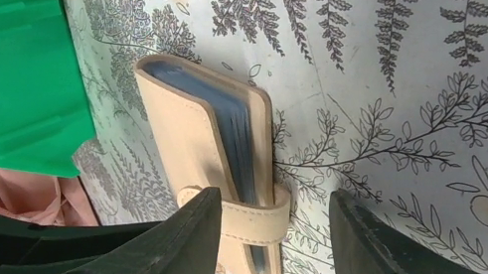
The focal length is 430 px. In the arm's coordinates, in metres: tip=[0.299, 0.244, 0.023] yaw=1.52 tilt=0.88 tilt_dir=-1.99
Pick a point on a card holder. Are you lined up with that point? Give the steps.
Card holder: at (210, 120)
Going straight down, the gripper lands at: (311, 176)
Gap right in the picture ≈ -0.029 m
Gap up in the picture ≈ 0.020 m
Picture right, in the arm's axes = (cos(yaw), sin(yaw)) = (cos(1.52), sin(1.52)) = (0.051, 0.999)
Picture up, in the arm's axes = (-sin(yaw), cos(yaw)) = (-0.999, 0.051)
Move = gap right · picture right + gap up · picture up = -0.029 · (0.051, 0.999) + 0.020 · (-0.999, 0.051) = (-0.021, -0.028) m
New position = tip + move = (0.299, 0.244) + (-0.021, -0.028) = (0.278, 0.216) m
Length of the move = √((-0.021)² + (-0.028)²) = 0.035 m
Lined up (within 0.02 m)? 0.035 ≥ 0.02, so no
